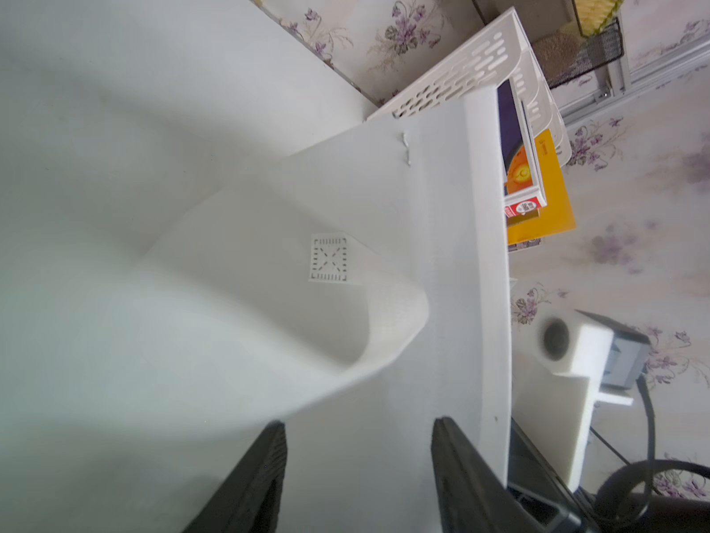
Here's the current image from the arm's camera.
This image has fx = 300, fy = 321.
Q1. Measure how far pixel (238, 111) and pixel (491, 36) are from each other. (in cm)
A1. 35.9 cm

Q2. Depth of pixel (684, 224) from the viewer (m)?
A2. 0.581 m

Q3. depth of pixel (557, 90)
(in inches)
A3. 26.2 in

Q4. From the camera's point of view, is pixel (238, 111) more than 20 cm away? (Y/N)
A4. Y

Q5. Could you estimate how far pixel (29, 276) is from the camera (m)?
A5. 0.224 m

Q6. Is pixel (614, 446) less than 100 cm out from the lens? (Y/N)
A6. Y

